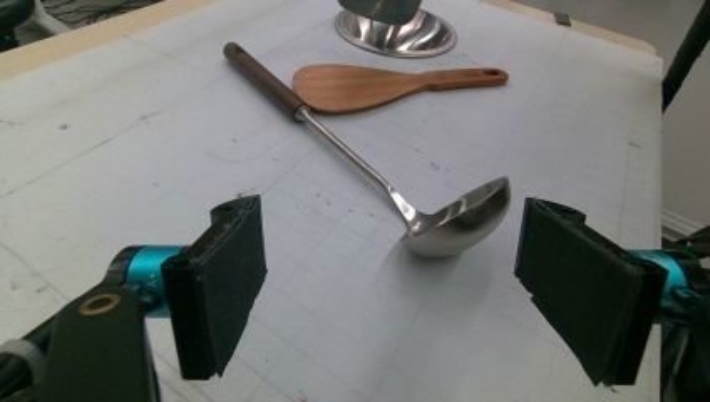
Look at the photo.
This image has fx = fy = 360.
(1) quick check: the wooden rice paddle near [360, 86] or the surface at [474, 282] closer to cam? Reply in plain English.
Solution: Looking at the wooden rice paddle near [360, 86] and the surface at [474, 282], the camera sits closer to the surface at [474, 282].
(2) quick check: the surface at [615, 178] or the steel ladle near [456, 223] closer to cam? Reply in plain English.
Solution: Looking at the surface at [615, 178] and the steel ladle near [456, 223], the camera sits closer to the steel ladle near [456, 223].
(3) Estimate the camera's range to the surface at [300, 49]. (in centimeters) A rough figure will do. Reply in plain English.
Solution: The surface at [300, 49] appears at a camera distance of 39 cm.
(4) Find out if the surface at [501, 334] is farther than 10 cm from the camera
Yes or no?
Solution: Yes
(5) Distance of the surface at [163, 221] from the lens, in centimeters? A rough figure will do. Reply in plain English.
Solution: From where the picture was taken, the surface at [163, 221] is about 23 cm away.
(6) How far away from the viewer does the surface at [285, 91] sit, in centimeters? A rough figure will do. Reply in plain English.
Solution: The surface at [285, 91] has a depth from the camera of 30 cm.
